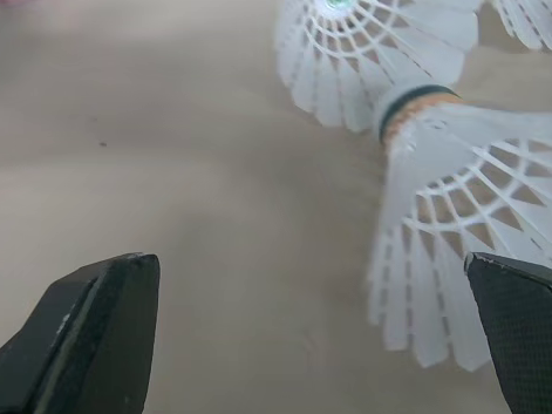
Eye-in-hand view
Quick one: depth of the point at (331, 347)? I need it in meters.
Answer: 0.117 m.
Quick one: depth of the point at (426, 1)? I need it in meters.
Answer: 0.155 m.
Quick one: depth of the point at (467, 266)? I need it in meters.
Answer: 0.100 m.
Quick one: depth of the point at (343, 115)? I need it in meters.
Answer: 0.166 m.
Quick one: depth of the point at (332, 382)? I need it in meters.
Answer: 0.111 m.
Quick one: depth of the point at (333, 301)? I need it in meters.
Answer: 0.125 m.
